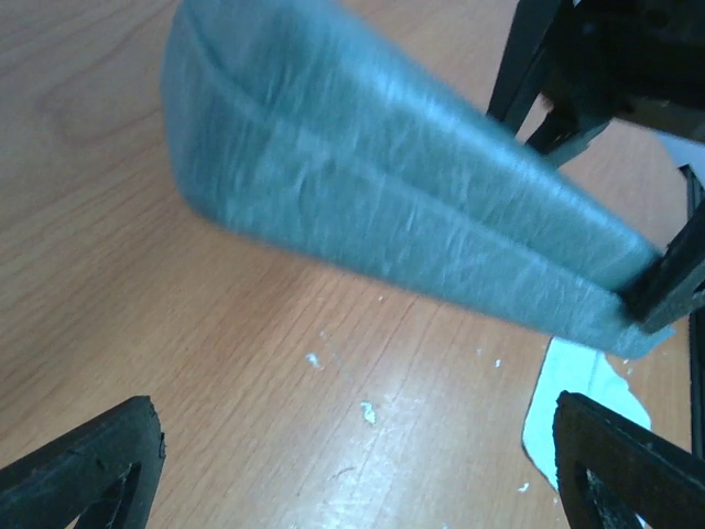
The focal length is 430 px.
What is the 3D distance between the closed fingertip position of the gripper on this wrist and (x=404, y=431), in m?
0.133

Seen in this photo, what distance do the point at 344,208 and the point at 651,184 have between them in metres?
0.679

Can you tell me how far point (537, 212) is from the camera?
7.7 cm

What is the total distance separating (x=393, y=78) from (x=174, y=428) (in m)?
0.150

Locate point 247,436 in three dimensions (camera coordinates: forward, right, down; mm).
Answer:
(171, -40, 68)

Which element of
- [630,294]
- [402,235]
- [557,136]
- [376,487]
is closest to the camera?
[402,235]

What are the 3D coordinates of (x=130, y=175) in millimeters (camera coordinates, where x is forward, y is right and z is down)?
(176, -90, -37)

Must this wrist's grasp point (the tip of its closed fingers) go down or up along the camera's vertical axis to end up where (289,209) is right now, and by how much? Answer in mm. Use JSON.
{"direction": "up", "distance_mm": 42}

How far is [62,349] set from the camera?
14.4 centimetres

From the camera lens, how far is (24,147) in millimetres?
156

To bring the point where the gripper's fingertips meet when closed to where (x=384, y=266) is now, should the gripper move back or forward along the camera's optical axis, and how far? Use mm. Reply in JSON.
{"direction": "back", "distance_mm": 28}

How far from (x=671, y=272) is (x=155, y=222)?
17.6 centimetres

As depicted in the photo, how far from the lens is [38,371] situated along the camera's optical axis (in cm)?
13.9

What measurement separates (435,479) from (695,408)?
0.374 meters

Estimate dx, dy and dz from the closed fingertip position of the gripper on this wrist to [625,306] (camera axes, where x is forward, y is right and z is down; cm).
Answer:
(1.6, 7.1, -2.4)

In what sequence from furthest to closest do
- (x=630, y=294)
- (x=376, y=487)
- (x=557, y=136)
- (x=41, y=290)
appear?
(x=376, y=487)
(x=557, y=136)
(x=41, y=290)
(x=630, y=294)

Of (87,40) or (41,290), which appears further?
(87,40)

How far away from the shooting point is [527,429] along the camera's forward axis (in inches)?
10.66

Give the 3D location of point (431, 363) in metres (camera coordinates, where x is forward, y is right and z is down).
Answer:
(0.242, 0.046, 0.054)

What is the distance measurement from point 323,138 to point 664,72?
0.521ft

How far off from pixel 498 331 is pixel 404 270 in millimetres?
238

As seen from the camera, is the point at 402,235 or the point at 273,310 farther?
the point at 273,310

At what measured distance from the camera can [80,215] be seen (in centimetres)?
16.0

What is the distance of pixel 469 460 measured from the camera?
0.235 meters

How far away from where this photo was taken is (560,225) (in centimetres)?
8.2

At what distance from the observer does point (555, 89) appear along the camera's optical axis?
0.532ft
